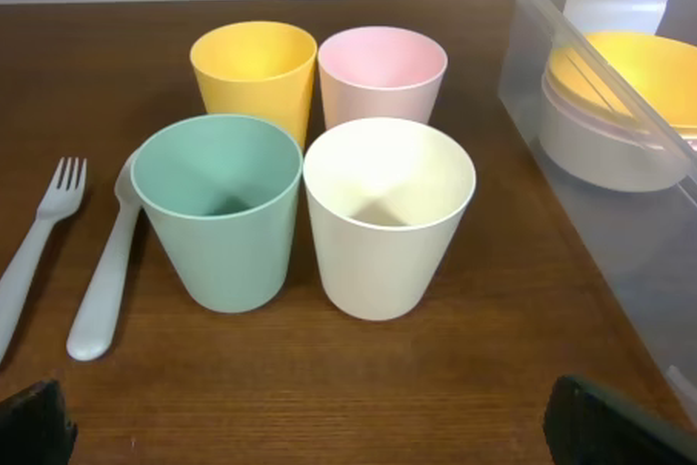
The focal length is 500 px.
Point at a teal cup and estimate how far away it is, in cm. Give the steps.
Location: (217, 165)
Opposite edges: (199, 302), (223, 115)
Span in the image = sqrt((223 - 199)^2 + (302 - 115)^2) = 189 px
True span ≈ 9.9 cm
Depth = focal length * true span / span in the image = 500 * 9.9 / 189 = 26.2 cm
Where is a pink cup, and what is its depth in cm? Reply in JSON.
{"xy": [382, 62], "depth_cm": 33.1}
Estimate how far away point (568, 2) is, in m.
0.364
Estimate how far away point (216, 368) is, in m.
0.250
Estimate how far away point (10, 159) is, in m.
0.368
